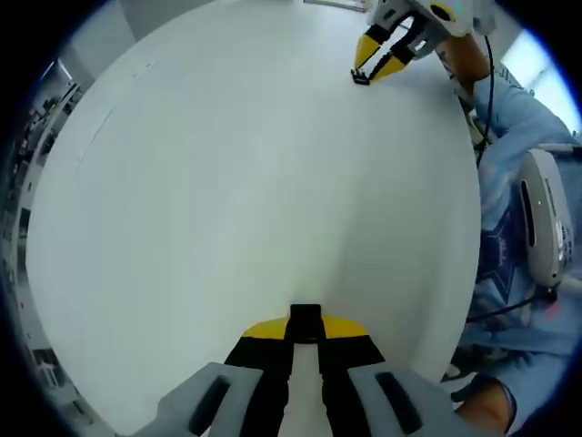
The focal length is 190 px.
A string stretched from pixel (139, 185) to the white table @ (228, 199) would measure 10 centimetres.
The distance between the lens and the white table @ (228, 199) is 14 centimetres.
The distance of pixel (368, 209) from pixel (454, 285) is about 11 centimetres.
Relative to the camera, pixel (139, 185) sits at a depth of 13 centimetres.
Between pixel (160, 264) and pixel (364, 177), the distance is 18 centimetres.
